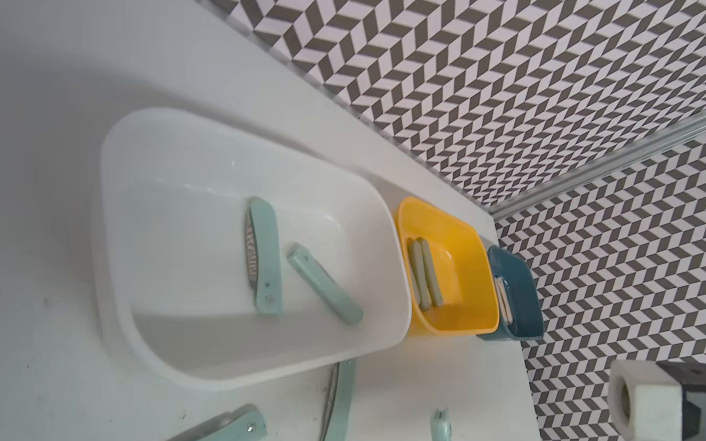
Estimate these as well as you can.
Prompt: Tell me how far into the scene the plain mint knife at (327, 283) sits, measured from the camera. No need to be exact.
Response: 376 mm.

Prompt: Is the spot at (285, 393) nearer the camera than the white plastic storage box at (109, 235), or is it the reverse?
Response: The white plastic storage box at (109, 235).

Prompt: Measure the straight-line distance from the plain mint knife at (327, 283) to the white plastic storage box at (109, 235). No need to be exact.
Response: 201 mm.

